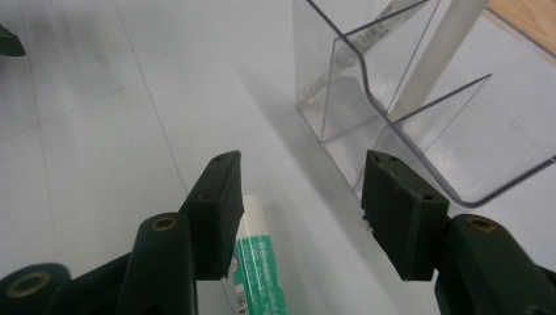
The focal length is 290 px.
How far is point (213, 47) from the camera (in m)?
0.261
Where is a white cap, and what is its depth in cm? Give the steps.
Location: (253, 227)
Opposite edges: (246, 195), (253, 236)
Apparent size = sqrt((253 - 246)^2 + (236 - 195)^2) = 42 px
True size: about 2.4 cm
Distance from the camera = focal length * true size / apparent size = 290 * 2.4 / 42 = 16.6 cm
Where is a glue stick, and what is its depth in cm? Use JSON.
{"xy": [260, 294], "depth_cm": 14.4}
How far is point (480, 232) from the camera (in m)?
0.063
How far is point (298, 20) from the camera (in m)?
0.148
